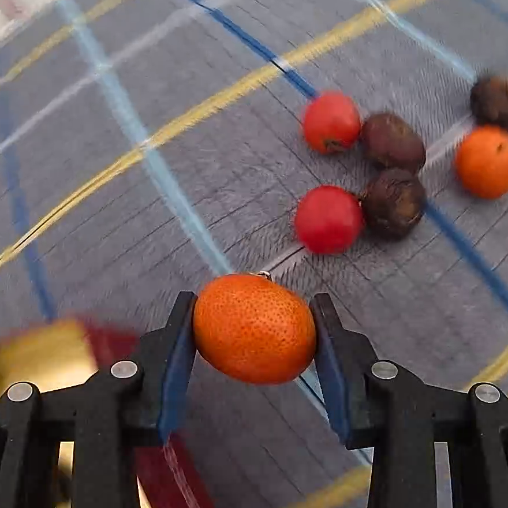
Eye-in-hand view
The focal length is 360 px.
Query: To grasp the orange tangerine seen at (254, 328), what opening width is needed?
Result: 3.4cm.
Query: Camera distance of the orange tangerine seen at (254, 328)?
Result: 9.1cm.
